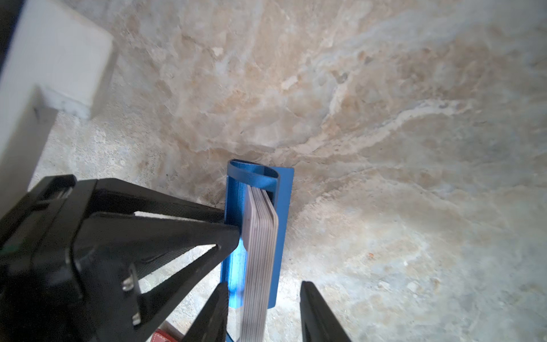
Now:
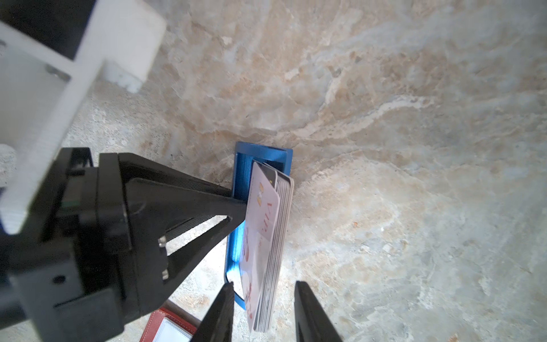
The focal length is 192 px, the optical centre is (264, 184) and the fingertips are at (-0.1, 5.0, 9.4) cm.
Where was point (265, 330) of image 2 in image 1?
out of view
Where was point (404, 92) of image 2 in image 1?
[430, 96]
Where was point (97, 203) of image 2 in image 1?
[37, 249]
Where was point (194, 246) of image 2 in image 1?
[178, 282]
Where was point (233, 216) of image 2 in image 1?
[223, 244]
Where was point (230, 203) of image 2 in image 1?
[217, 230]
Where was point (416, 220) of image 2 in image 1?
[451, 254]
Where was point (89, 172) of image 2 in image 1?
[53, 205]
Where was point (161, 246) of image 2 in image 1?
[127, 289]
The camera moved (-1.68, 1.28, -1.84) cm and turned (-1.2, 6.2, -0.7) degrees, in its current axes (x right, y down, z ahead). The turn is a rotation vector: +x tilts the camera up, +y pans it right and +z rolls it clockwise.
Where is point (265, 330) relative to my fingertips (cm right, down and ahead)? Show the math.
In image 1: out of view, so can't triangulate
Estimated depth ~ 11.4 cm
Right of the camera ~ 0.1 cm
Down from the camera ~ 8.1 cm
Offset = (right, down, depth) - fingertips = (0.1, 8.1, 11.4) - (-0.1, 5.0, 9.4) = (0.2, 3.1, 2.0) cm
Between the fingers? no
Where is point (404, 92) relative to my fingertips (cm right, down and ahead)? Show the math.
In image 1: (430, 96)
Lens distortion: small
With the camera's turn undone = (430, 96) rotated by (1.2, -6.2, 0.7) degrees = (399, 100)
Parallax in y = 100 - 92 = 8 px, too small to triangulate
Estimated depth ~ 13.3 cm
Right of the camera ~ 9.8 cm
Down from the camera ~ -6.0 cm
Offset = (right, down, depth) - fingertips = (9.8, -6.0, 13.3) - (-0.1, 5.0, 9.4) = (9.9, -11.0, 3.9) cm
Between the fingers? no
